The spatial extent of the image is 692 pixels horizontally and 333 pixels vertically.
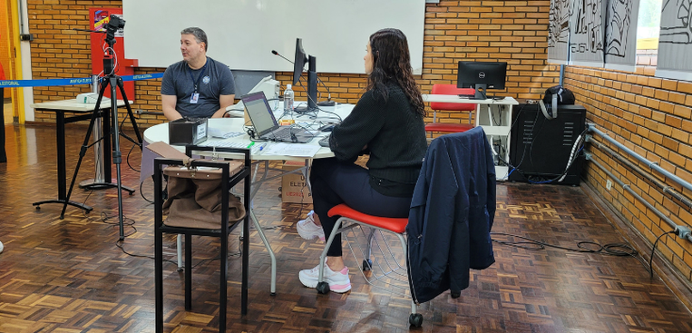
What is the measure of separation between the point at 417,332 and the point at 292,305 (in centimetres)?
58

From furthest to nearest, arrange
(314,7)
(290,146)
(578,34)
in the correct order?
(314,7), (578,34), (290,146)

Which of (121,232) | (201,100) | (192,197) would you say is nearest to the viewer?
(192,197)

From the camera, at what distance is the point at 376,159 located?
249 centimetres

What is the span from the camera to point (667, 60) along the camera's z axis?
2.75 meters

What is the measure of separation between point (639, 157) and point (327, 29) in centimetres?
404

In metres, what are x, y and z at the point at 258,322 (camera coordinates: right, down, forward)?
(-0.36, 0.65, 2.37)

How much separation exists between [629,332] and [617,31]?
213 cm

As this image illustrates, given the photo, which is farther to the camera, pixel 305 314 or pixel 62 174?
pixel 62 174

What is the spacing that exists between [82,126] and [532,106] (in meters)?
5.72

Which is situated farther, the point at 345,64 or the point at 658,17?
the point at 345,64

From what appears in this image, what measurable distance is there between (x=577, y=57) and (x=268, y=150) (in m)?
3.26

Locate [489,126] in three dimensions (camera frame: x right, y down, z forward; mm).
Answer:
(1274, -355, 5089)

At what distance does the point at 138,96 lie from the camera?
7361 mm

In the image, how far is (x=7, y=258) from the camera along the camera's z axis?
3.01 metres

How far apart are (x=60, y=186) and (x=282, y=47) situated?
11.2 feet

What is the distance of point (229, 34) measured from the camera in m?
6.87

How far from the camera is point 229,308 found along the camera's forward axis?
8.18 ft

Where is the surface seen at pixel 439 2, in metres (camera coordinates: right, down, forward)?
(1.05, -1.85, 6.44)

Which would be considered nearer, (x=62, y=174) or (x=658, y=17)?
(x=658, y=17)

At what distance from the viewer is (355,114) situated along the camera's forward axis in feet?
7.93

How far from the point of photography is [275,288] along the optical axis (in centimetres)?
268

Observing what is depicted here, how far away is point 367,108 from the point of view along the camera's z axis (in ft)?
7.86
